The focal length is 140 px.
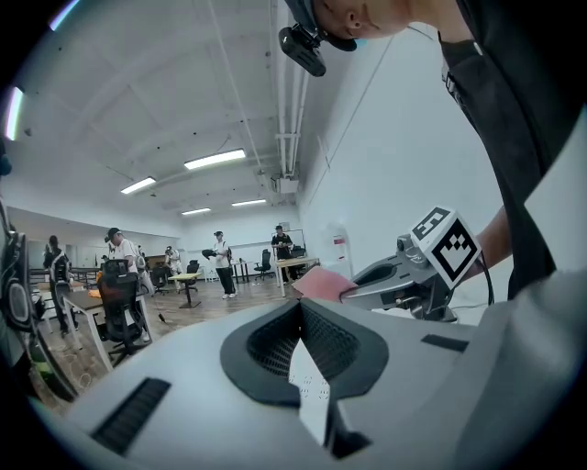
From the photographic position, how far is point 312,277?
0.695 feet

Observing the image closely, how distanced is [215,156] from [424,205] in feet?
9.331

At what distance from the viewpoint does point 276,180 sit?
361.7cm

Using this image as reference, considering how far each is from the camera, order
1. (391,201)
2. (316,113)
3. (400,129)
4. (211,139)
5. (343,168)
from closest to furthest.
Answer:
(400,129) < (391,201) < (343,168) < (316,113) < (211,139)

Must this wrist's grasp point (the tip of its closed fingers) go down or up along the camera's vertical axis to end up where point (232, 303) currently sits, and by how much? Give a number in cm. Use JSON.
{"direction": "down", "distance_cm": 156.2}

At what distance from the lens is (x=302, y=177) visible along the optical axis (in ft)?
11.975

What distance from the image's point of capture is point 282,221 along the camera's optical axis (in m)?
5.221

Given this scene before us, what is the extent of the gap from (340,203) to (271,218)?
3800 millimetres

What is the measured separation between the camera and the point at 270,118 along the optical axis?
7.477 ft

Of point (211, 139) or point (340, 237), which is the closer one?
point (340, 237)

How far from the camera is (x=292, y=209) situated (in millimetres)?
5264

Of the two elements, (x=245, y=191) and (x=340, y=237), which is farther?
(x=245, y=191)

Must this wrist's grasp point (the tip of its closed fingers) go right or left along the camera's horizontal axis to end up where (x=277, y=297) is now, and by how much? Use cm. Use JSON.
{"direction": "left", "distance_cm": 42.9}

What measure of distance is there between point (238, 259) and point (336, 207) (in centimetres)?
447.9

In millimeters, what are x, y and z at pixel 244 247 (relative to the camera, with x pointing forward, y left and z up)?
(5152, 1979, -530)

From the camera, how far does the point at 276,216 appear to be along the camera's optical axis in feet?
17.191

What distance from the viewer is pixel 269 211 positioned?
5235 millimetres

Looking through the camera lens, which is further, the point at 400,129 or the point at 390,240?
the point at 390,240

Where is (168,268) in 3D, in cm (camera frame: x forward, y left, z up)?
(366.0, 432.0, -118.4)

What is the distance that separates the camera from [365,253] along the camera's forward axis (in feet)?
4.350

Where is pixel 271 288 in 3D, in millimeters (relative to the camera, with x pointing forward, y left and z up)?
(3815, 714, -1590)

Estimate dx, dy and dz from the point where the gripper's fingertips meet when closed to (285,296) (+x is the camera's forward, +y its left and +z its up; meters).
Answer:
(2.898, 0.239, -1.397)

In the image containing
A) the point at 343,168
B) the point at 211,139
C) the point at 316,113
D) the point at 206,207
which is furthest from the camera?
the point at 206,207

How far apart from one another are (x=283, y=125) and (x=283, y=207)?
3627mm

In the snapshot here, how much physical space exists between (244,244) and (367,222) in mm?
4765

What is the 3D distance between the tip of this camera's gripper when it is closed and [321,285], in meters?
0.101

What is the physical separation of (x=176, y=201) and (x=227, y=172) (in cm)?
268.9
